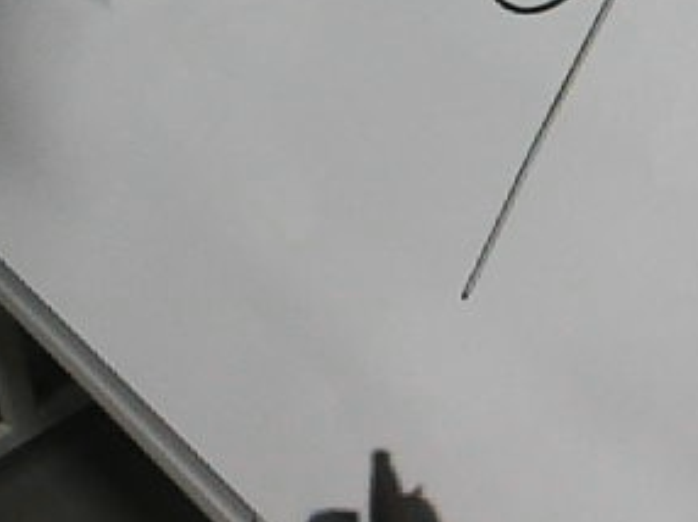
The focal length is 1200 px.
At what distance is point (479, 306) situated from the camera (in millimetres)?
438

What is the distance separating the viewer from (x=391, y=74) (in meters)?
0.461

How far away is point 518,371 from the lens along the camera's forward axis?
428 millimetres

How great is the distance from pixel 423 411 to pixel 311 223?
9.1 centimetres

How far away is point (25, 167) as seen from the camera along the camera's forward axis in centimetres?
60.3

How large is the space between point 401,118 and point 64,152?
0.660 feet

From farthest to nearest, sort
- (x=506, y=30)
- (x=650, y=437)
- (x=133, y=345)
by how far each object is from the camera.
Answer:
1. (x=133, y=345)
2. (x=506, y=30)
3. (x=650, y=437)

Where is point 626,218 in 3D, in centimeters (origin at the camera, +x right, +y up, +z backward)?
(9.3, 1.4, -40.2)

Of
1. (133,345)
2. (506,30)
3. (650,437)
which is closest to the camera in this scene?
(650,437)

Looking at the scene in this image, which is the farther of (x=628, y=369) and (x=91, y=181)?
(x=91, y=181)

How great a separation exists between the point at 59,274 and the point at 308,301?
161mm

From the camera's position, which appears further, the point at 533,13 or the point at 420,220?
the point at 420,220

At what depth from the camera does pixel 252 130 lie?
50.6cm

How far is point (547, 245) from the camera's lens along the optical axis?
420 mm

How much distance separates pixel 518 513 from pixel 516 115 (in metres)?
0.142

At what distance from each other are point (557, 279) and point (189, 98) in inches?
7.73

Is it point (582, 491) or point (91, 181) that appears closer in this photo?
point (582, 491)

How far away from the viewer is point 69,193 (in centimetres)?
58.1

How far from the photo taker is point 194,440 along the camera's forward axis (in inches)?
20.91

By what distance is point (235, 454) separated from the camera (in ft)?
1.691

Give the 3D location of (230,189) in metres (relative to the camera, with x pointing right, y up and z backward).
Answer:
(-0.051, 0.031, -0.514)

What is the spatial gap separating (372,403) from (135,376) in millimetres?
137

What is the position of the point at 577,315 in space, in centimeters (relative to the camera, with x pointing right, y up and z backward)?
(7.9, -1.9, -41.3)
